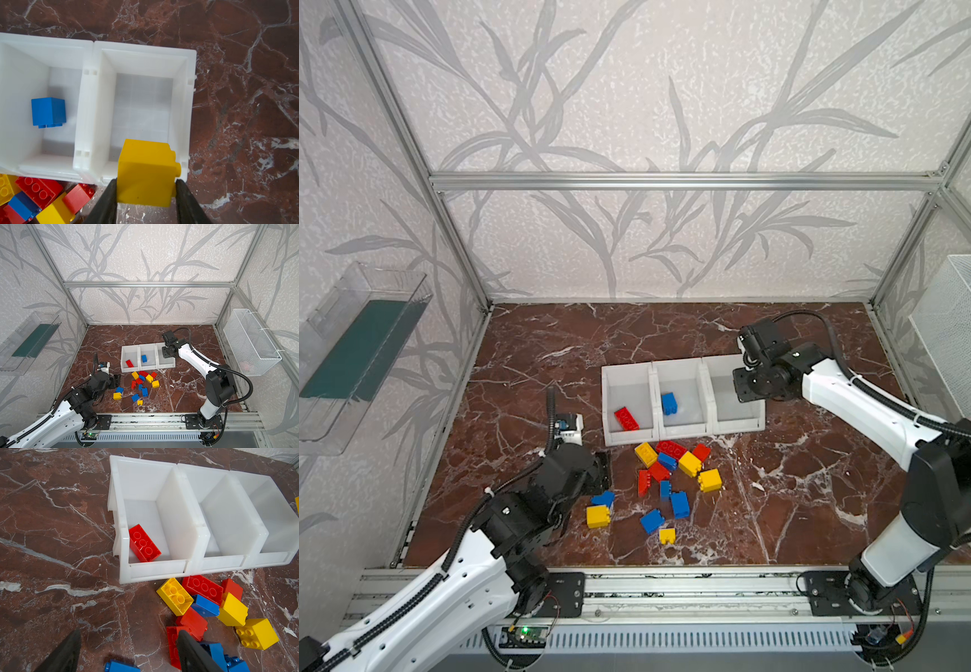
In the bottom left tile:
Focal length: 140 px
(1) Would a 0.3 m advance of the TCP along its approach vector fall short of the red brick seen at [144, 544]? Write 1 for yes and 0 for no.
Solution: 0
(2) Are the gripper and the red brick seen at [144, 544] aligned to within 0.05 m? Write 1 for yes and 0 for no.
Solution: 1
